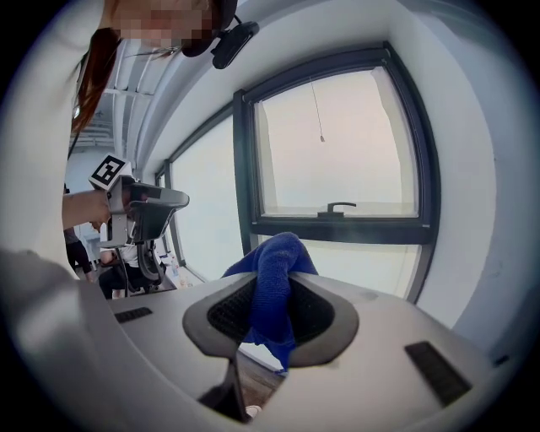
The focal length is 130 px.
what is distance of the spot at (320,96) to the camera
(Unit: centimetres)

Approx. 49.8 cm.

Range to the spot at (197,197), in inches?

Approx. 47.3 in.

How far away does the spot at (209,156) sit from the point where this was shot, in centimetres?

Approx. 100.4 cm.

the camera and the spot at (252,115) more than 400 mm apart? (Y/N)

Y.

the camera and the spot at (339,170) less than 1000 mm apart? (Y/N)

Y.

